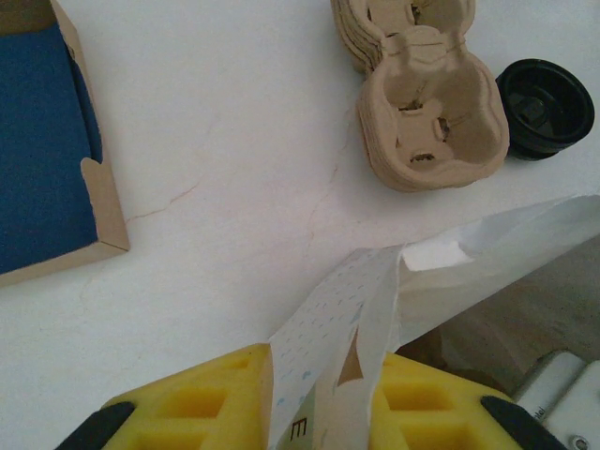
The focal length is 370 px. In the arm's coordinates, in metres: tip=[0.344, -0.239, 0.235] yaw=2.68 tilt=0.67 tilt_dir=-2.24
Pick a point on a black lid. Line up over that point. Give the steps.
Black lid: at (548, 107)
Going straight down, the gripper lands at: (265, 320)
Error right in the image ~ 0.264 m
Error up in the image ~ 0.190 m
Image right, in the arm's axes = (cos(yaw), sin(yaw)) = (cos(2.68), sin(2.68)) = (-0.895, 0.445)
Image up, in the arm's axes = (-sin(yaw), cos(yaw)) = (-0.445, -0.895)
Move = error right * image right + error up * image up = 0.264 * (-0.895, 0.445) + 0.190 * (-0.445, -0.895) = (-0.321, -0.053) m
Goal = tip + move = (0.344, -0.239) + (-0.321, -0.053) = (0.023, -0.292) m
Distance to move = sqrt((-0.321)**2 + (-0.053)**2) = 0.325 m
Lined up before the move (within 0.02 m)? 0.325 >= 0.02, so no
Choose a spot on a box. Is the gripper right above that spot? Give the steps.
Box: at (61, 216)
Going straight down, the gripper lands at: (265, 320)
Error right in the image ~ -0.162 m
Error up in the image ~ 0.083 m
Image right, in the arm's axes = (cos(yaw), sin(yaw)) = (cos(2.68), sin(2.68)) = (-0.895, 0.445)
Image up, in the arm's axes = (-sin(yaw), cos(yaw)) = (-0.445, -0.895)
Move = error right * image right + error up * image up = -0.162 * (-0.895, 0.445) + 0.083 * (-0.445, -0.895) = (0.108, -0.146) m
Goal = tip + move = (0.344, -0.239) + (0.108, -0.146) = (0.452, -0.385) m
Distance to move = sqrt(0.108**2 + (-0.146)**2) = 0.182 m
Lined up (within 0.02 m)? 0.182 >= 0.02, so no
